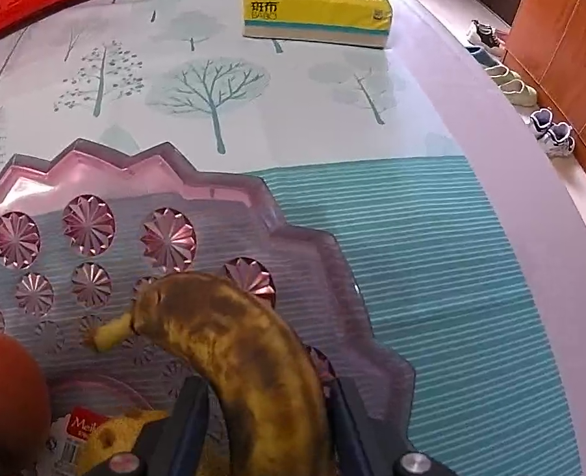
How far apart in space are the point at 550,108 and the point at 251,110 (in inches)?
72.55

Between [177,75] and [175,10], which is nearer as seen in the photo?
[177,75]

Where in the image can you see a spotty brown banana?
[267, 409]

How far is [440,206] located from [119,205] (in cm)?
18.6

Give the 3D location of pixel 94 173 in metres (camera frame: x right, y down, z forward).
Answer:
(-0.088, -0.031, 0.161)

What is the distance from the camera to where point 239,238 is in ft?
0.504

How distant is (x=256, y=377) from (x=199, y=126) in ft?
0.681

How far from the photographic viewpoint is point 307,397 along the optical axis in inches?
4.13

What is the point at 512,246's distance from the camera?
0.229 metres

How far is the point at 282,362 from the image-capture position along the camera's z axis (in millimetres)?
111

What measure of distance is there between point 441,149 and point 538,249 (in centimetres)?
9.9

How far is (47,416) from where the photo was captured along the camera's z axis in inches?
5.12

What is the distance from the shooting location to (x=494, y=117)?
302 millimetres

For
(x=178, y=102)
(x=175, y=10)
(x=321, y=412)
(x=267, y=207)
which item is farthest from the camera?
(x=175, y=10)

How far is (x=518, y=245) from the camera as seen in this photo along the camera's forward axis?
0.754ft

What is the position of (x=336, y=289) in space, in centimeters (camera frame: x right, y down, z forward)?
(1.5, 1.7, 13.1)

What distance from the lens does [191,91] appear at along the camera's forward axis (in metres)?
0.292

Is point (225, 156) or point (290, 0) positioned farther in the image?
point (290, 0)
